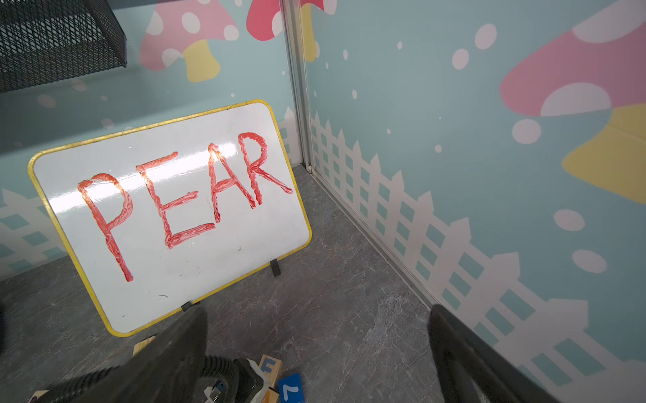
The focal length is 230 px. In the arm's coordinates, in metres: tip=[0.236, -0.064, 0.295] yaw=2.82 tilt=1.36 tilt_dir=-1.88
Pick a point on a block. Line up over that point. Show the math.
Block: at (270, 365)
Spot straight below the gripper: below the picture
Gap right in the picture ≈ -0.092 m
Gap up in the picture ≈ 0.068 m
Picture right, in the arm's axes = (cos(yaw), sin(yaw)) = (cos(2.82), sin(2.82)) = (-0.949, 0.316)
Picture up, in the arm's axes = (-sin(yaw), cos(yaw)) = (-0.316, -0.949)
Move = gap right × picture right + gap up × picture up = -0.092 × (-0.949, 0.316) + 0.068 × (-0.316, -0.949) = (0.066, -0.094) m
Target = tip + move = (0.236, -0.064) + (0.066, -0.094) = (0.302, -0.158) m
Length of the move = √(0.066² + (-0.094)²) = 0.115 m
Lined up before moving (within 0.02 m)? 0.115 ≥ 0.02, so no
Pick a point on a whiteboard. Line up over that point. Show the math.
Whiteboard: at (153, 251)
Spot straight below the gripper: below the picture
Gap right in the picture ≈ -0.283 m
Gap up in the picture ≈ 0.189 m
Picture right, in the arm's axes = (cos(yaw), sin(yaw)) = (cos(2.82), sin(2.82)) = (-0.949, 0.316)
Picture up, in the arm's axes = (-sin(yaw), cos(yaw)) = (-0.316, -0.949)
Move = gap right × picture right + gap up × picture up = -0.283 × (-0.949, 0.316) + 0.189 × (-0.316, -0.949) = (0.209, -0.269) m
Target = tip + move = (0.236, -0.064) + (0.209, -0.269) = (0.445, -0.333) m
Length of the move = √(0.209² + (-0.269)²) = 0.341 m
Lined up before moving (within 0.02 m)? 0.341 ≥ 0.02, so no
